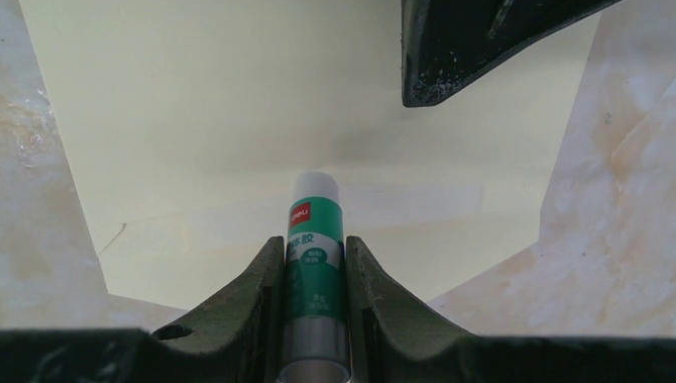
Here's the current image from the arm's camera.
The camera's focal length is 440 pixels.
- Along the viewing direction, how far away is the surface at (661, 274)?
- It's roughly 290 mm from the lens.
- Work out how far the surface at (339, 145) is from the camera's viewpoint.
- 190 mm.
- What's the camera's distance to the surface at (423, 120)?
- The camera is 192 mm from the surface at (423, 120).
- Checking: how far is the surface at (489, 4) from my camera right now?
- 97 mm or so.
- What's the distance to the surface at (279, 196) from the camera position?
- Maybe 196 mm.
